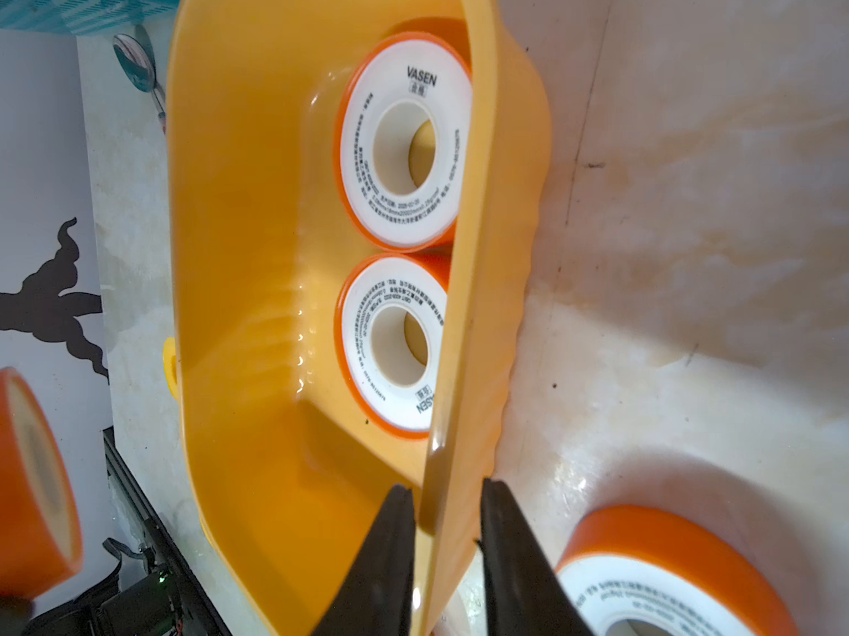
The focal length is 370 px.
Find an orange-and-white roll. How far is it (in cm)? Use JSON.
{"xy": [395, 293], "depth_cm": 15.2}
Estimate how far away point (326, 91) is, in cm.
18.9
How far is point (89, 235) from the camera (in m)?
0.547
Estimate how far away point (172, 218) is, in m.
0.174
